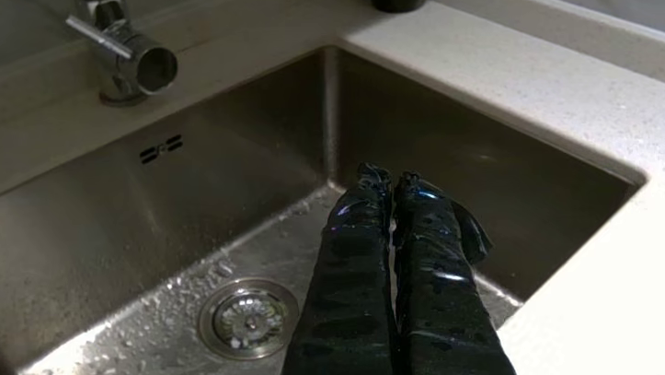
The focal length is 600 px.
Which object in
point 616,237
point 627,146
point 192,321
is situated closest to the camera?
point 616,237

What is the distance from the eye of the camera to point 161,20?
70.9cm

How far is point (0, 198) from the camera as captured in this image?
53.8 centimetres

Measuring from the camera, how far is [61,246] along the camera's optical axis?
23.61 inches

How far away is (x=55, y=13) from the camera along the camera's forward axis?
2.040ft

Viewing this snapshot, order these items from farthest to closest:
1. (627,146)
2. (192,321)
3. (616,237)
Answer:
(192,321)
(627,146)
(616,237)

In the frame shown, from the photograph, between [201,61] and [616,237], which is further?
[201,61]

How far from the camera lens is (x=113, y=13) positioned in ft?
1.918

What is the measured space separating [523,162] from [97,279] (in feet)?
1.544

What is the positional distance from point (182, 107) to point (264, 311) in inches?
9.77

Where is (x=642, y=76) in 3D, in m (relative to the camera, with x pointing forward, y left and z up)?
(0.665, -0.339, 0.119)

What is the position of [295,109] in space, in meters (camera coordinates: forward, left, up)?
(0.758, 0.045, 0.096)

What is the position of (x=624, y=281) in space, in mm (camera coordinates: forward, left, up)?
(429, -213, -68)

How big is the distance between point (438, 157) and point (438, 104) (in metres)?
0.064

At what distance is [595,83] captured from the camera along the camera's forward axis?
655mm

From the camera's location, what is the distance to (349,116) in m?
0.794

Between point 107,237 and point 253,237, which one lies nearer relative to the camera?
point 107,237

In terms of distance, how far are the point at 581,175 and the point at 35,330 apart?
0.574m

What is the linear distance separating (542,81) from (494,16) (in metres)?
0.150

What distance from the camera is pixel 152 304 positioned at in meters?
0.696

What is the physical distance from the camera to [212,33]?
75.2cm

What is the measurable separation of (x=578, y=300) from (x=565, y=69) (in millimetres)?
347
